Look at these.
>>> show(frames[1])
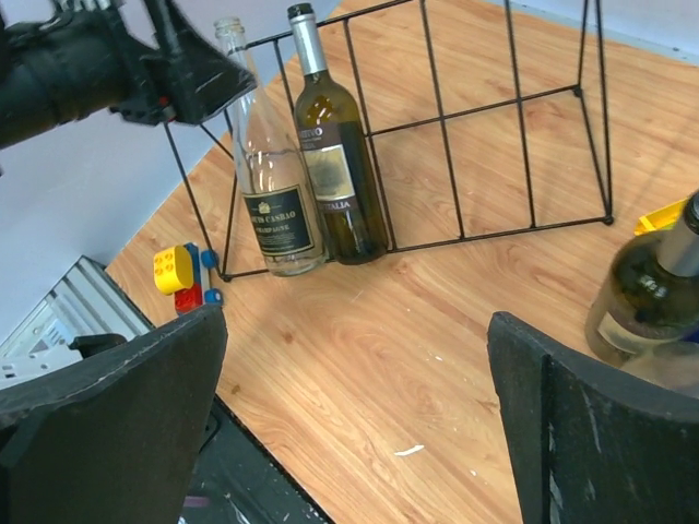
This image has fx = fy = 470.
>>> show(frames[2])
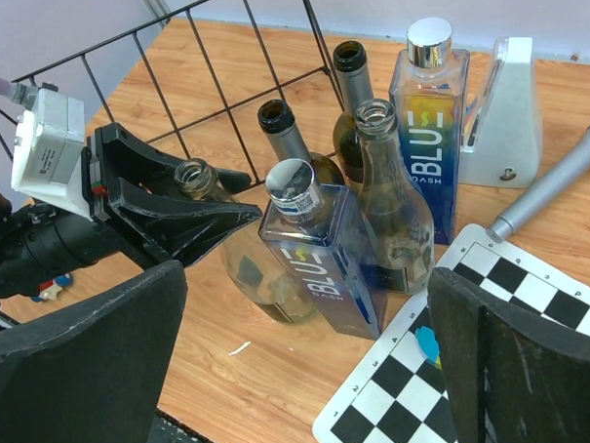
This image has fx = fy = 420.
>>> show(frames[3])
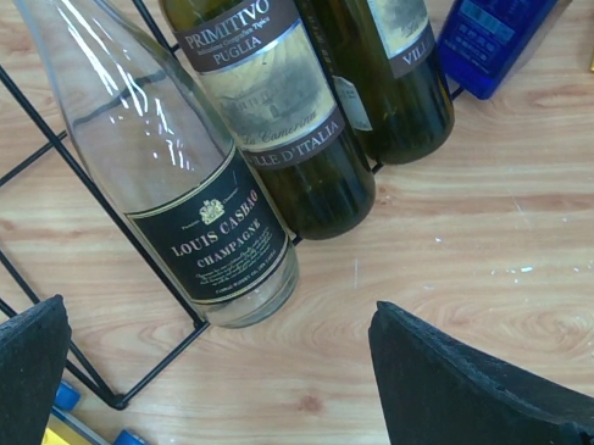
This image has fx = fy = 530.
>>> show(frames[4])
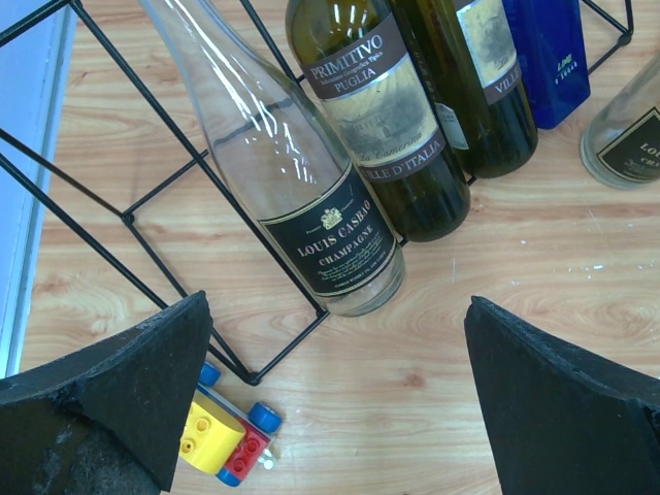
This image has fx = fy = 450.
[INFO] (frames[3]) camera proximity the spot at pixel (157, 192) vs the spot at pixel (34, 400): the spot at pixel (34, 400)
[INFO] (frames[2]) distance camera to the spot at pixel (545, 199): 0.510m
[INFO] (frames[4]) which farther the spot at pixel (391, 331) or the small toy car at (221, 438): the spot at pixel (391, 331)
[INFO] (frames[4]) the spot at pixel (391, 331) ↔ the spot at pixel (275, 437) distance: 0.132m
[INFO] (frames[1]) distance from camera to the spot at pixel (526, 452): 0.108m
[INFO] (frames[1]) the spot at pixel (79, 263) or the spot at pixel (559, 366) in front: the spot at pixel (559, 366)
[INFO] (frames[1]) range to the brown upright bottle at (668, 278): 0.296m
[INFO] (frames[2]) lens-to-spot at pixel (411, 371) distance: 0.483m
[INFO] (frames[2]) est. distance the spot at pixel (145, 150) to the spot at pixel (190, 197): 0.049m
